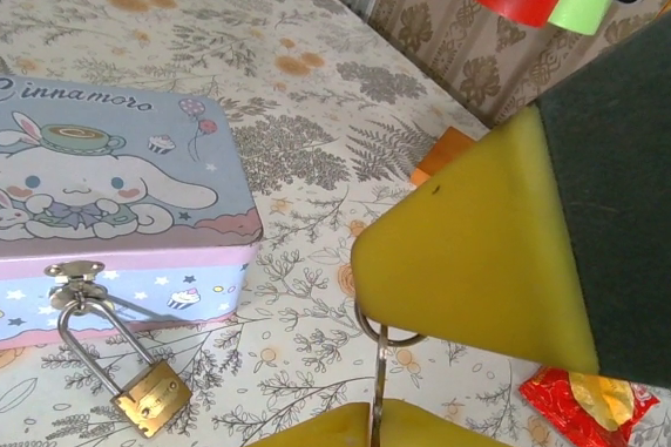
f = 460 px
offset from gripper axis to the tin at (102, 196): left 13 centimetres / up 0 centimetres
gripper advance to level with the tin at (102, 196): 14 centimetres
